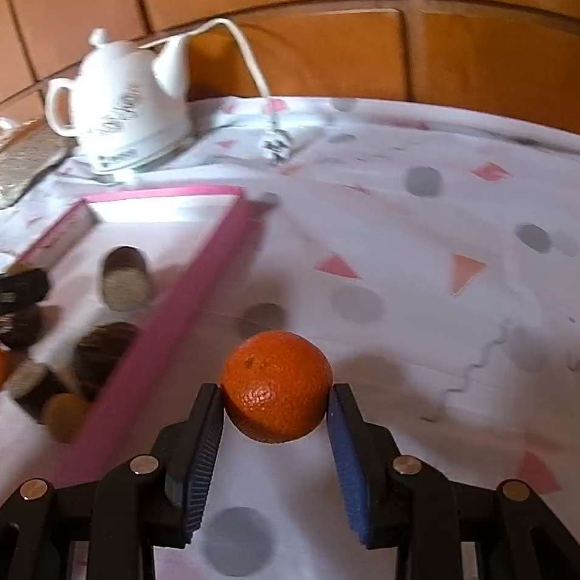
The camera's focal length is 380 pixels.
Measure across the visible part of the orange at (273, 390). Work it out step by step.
True span ≈ 3.7 cm
Edge pixels: (262, 441), (287, 332)
Apparent span = √((287 − 262)² + (441 − 332)²) = 112 px
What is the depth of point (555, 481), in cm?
11.6
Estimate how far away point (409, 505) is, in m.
0.066
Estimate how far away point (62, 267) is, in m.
0.299
